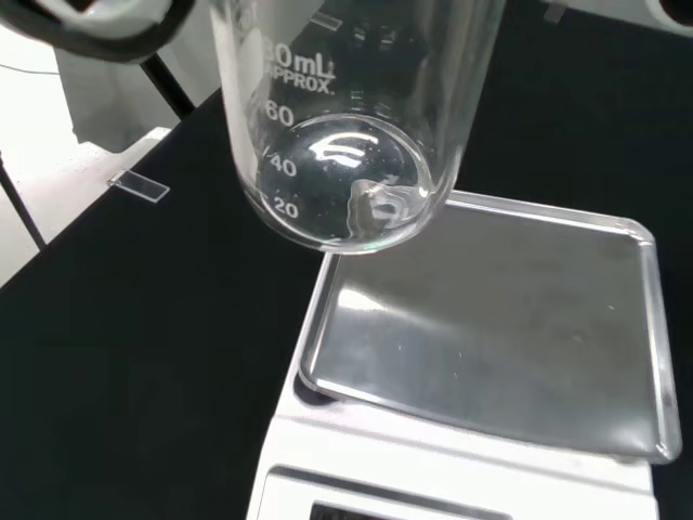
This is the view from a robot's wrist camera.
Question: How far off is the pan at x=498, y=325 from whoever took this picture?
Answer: It's 0.366 m away.

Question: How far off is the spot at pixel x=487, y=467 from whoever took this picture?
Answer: It's 0.330 m away.

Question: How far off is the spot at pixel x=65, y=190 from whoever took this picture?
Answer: It's 1.579 m away.

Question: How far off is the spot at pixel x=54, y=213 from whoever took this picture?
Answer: It's 1.522 m away.

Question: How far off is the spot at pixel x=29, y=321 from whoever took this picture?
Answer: It's 0.430 m away.

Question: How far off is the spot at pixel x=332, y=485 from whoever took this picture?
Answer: It's 0.324 m away.

